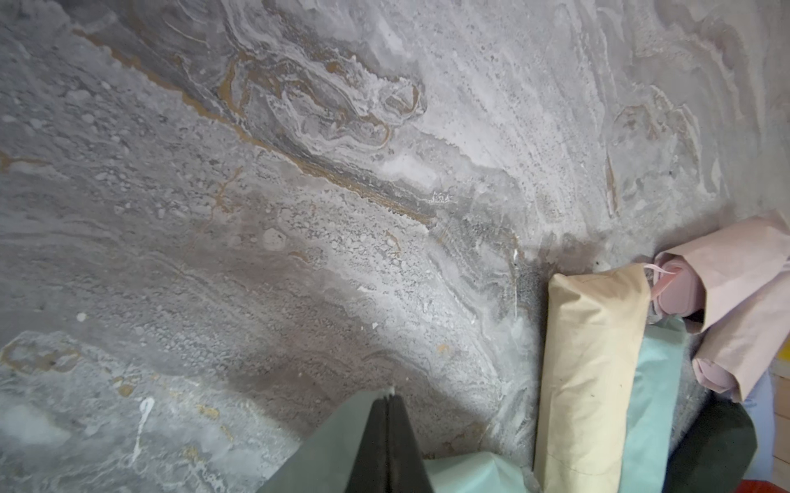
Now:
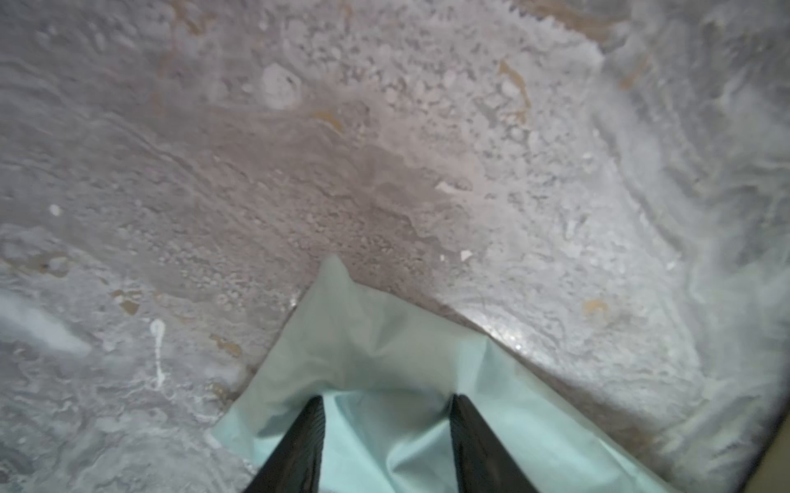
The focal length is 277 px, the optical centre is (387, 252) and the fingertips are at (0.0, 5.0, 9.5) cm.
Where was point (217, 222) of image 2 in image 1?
[218, 317]
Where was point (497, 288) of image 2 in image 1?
[392, 343]
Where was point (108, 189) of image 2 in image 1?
[136, 299]
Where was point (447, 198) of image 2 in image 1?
[363, 294]
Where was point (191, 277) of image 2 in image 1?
[189, 359]
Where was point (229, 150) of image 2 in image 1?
[236, 272]
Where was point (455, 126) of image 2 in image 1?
[366, 258]
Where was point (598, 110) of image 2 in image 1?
[429, 251]
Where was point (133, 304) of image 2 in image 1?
[130, 386]
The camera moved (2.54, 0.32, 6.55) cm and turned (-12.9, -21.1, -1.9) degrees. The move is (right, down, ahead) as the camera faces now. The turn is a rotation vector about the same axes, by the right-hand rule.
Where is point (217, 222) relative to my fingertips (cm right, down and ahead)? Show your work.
In image 1: (218, 317)
Lens distortion: small
Without the rotation = (218, 317) rotated by (12.9, 21.1, 1.9) degrees = (338, 245)
Parallax in x = 338 - 217 = 121 px
Pixels from centre = 338 - 387 = -49 px
Depth = (focal length × move right - pixels from centre × move ahead) / parallax = (277 × 2.54 - (-49) × 6.55) / 121 = (703.58 - (-320.95)) / 121 = 1024.53 / 121 = 8.5 cm
Right of the camera = (x - centre x) × depth / focal length = (217 - 387) × 8.5 / 277 = -5.2 cm
Down from the camera = (y - centre y) × depth / focal length = (222 - 252) × 8.5 / 277 = -0.9 cm
From the fingertips = (right, down, depth) - fingertips = (-5.2, -0.9, 8.5) - (0.0, 5.0, 9.5) = (-5.2, -5.9, -1.0) cm
Is that point where the fingertips would close? no
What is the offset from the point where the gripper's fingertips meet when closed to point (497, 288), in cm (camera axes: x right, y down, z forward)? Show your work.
In image 1: (392, 343)
Lens distortion: small
Without the rotation = (392, 343) rotated by (12.9, 21.1, 1.9) degrees = (495, 283)
Parallax in y = 283 - 288 = -5 px, too small to triangulate
Depth ≈ 9.4 cm
Right of the camera = (x - centre x) × depth / focal length = (497 - 387) × 9.4 / 277 = 3.7 cm
Down from the camera = (y - centre y) × depth / focal length = (288 - 252) × 9.4 / 277 = 1.2 cm
From the fingertips = (right, down, depth) - fingertips = (3.7, 1.2, 9.4) - (0.0, 5.0, 9.5) = (3.7, -3.8, -0.1) cm
Is that point where the fingertips would close? no
